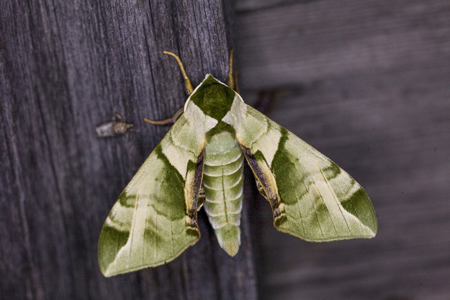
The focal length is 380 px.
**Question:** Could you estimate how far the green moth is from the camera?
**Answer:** Roughly 90 mm.

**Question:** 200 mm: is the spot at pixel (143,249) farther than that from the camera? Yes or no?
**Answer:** no

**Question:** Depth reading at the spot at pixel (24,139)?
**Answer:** About 100 mm.

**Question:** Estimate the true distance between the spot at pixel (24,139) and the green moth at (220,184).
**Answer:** About 53 mm.

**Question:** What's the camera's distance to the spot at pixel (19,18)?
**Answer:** The depth is 93 mm.

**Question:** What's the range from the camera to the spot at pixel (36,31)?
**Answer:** Close to 94 mm.

